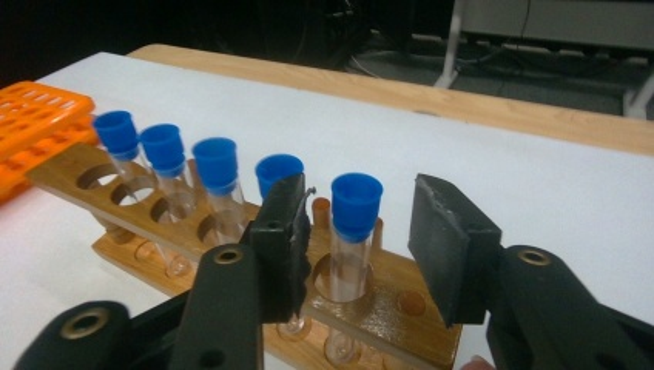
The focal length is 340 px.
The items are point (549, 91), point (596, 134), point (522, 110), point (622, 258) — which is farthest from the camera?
point (549, 91)

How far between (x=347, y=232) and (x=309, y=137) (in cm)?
25.0

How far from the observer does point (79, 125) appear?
34.3 centimetres

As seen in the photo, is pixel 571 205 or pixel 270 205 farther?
pixel 571 205

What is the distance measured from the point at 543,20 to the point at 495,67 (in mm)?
391

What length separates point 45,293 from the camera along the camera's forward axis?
23.2cm

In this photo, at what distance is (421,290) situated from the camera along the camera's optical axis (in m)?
0.121

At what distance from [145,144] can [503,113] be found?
14.74 inches

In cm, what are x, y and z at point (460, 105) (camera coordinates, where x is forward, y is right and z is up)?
(40.0, 16.0, 9.4)

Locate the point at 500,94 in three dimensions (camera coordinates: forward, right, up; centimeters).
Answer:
(155.1, 81.0, 41.7)

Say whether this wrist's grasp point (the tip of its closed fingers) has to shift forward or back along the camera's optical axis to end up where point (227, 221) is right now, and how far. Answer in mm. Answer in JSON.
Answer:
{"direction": "forward", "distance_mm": 31}

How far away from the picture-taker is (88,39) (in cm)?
113.5

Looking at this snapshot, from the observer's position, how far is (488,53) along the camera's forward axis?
182.8cm

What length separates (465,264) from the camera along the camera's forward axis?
0.231ft

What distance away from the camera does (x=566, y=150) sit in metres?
0.297

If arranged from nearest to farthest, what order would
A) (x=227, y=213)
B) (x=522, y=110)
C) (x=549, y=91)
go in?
(x=227, y=213), (x=522, y=110), (x=549, y=91)

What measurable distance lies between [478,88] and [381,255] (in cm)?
171.0

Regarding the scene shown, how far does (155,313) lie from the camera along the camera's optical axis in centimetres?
6.5

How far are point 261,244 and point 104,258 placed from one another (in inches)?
9.06

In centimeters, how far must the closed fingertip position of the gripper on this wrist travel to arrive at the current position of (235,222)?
5.9

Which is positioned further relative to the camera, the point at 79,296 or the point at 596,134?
the point at 596,134

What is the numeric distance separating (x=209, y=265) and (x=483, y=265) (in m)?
0.057

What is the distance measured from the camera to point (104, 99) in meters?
0.441

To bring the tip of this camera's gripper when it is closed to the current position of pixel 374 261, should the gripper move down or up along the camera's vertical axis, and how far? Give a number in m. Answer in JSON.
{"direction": "down", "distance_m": 0.023}

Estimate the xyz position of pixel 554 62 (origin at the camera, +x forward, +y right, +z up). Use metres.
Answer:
(1.719, 1.180, 0.631)

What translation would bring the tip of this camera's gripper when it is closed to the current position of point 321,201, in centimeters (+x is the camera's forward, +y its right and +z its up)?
(6.2, -1.1, -0.2)
